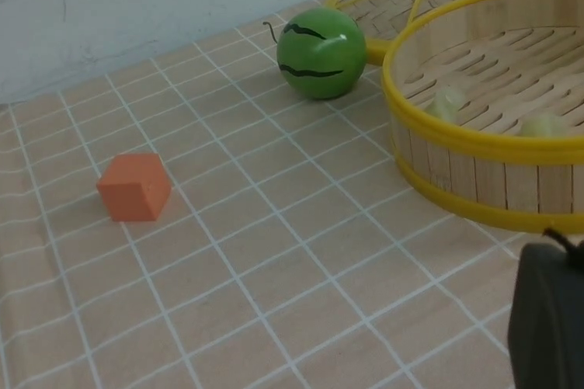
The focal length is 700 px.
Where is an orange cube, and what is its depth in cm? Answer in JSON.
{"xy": [132, 185], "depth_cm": 48.7}
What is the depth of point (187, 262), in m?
0.463
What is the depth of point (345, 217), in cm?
46.9
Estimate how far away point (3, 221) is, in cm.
53.1
